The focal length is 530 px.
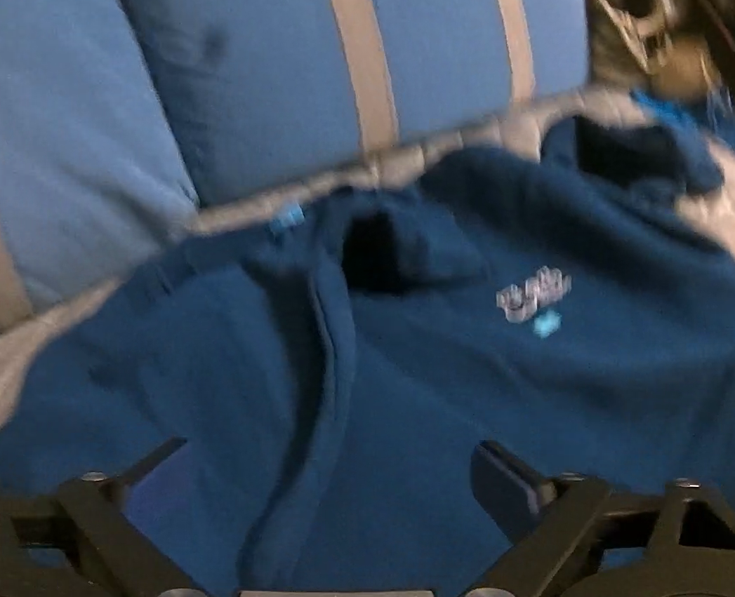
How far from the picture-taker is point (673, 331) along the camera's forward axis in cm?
31.1

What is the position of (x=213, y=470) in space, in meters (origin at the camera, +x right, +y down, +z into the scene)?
(-0.079, 0.088, 0.250)

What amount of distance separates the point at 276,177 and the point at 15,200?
245mm

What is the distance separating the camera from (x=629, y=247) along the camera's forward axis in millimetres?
357

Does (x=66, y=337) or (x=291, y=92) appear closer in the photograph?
(x=66, y=337)

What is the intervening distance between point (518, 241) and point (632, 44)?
0.47m

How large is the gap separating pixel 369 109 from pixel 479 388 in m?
0.33

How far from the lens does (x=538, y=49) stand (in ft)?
1.97

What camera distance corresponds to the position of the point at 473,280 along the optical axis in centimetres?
37.7

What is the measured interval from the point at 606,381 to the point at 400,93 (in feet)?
1.21

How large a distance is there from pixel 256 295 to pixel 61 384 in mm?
149

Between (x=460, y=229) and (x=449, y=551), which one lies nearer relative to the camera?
(x=449, y=551)

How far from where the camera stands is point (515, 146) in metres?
0.53

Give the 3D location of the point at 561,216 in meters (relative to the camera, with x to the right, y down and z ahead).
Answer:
(0.154, -0.066, 0.391)

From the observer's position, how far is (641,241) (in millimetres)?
358

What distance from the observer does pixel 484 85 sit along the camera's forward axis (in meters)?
0.57

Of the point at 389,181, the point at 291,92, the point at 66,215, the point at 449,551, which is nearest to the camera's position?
the point at 449,551

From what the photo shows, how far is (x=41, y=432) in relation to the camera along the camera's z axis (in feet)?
0.85

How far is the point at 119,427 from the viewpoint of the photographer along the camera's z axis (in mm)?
268

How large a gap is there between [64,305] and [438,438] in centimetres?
33.2

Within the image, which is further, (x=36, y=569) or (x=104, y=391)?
(x=104, y=391)

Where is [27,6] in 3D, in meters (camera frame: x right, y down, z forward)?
(-0.277, -0.251, 0.316)

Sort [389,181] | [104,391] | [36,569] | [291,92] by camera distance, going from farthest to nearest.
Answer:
[389,181] > [291,92] > [104,391] > [36,569]
